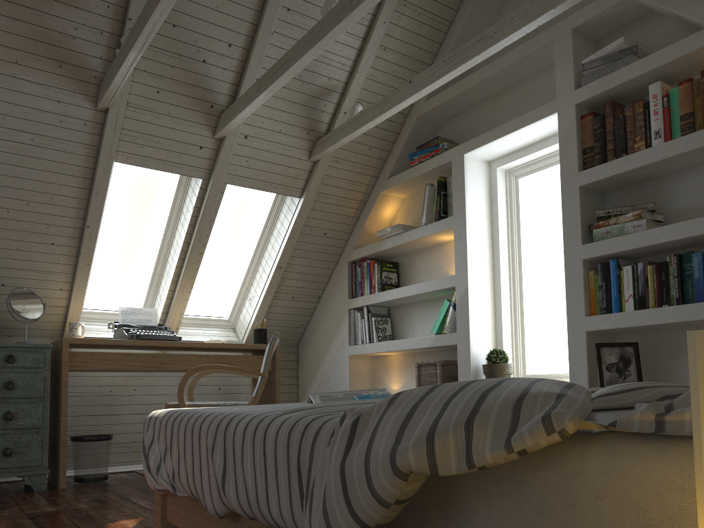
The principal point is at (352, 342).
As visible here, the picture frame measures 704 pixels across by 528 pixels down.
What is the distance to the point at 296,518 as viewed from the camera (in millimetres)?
969

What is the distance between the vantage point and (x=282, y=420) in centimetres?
106

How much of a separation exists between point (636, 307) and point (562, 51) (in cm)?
126

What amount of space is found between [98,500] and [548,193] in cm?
277

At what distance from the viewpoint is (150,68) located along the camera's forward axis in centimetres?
291

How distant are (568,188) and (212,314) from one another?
2699 millimetres

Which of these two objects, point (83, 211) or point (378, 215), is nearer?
point (83, 211)

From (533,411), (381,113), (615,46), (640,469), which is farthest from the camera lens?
(381,113)

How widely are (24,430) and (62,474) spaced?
304 mm

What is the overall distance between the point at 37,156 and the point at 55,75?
41cm

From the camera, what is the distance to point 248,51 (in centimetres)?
306

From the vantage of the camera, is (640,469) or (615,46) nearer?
(640,469)

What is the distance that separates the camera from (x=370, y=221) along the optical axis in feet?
13.3

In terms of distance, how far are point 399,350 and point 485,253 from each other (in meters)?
0.79

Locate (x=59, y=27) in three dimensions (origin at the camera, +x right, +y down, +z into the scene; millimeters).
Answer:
(-1282, -1379, 2649)

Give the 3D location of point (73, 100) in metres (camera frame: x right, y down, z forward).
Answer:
(-1.32, -1.15, 2.87)

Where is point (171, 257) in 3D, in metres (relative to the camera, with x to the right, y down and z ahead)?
(-1.14, -0.54, 3.82)

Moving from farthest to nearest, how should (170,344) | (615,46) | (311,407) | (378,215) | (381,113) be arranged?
(378,215), (170,344), (381,113), (615,46), (311,407)

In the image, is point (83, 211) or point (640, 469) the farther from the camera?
point (83, 211)

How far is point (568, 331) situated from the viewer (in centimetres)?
273

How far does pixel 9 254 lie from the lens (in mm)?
3246

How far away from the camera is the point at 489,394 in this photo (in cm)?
75

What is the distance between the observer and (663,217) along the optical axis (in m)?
2.60
